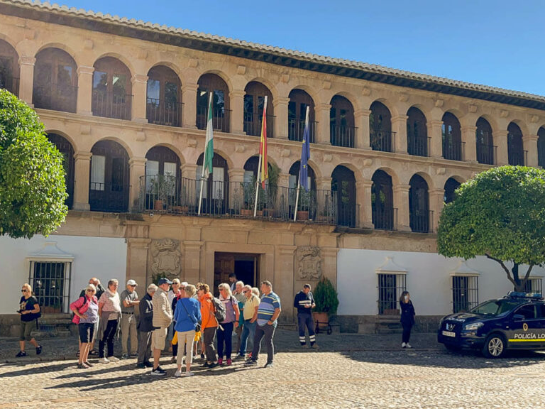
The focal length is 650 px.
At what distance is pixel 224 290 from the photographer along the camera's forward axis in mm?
14258

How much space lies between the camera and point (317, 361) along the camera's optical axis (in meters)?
15.3

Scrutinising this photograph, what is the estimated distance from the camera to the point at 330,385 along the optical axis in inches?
459

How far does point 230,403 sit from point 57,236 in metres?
11.9

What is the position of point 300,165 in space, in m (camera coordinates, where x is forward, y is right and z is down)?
(23.33, 1.00, -1.41)

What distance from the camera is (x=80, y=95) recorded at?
21.0 meters

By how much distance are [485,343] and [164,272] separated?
1004 centimetres

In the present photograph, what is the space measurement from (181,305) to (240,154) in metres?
11.4

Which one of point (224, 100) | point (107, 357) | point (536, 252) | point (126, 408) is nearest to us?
point (126, 408)

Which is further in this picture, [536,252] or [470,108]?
[470,108]

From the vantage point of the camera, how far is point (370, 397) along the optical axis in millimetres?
10449

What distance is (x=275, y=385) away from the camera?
11440 millimetres

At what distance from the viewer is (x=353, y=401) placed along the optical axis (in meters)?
10.1

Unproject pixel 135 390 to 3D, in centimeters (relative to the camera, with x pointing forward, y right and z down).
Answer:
(1073, -226, 306)

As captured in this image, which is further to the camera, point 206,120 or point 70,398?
point 206,120

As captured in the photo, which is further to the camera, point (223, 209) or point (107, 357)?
point (223, 209)

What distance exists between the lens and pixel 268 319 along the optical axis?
13899 mm

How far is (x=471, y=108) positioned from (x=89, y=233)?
16.5 metres

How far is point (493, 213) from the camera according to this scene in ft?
68.0

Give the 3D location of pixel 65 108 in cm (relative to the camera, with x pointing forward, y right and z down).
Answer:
(2100, -669, -311)

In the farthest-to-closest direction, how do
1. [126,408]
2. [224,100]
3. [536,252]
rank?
[224,100] → [536,252] → [126,408]

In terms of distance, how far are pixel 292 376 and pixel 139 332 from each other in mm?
3300

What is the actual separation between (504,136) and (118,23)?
1667cm
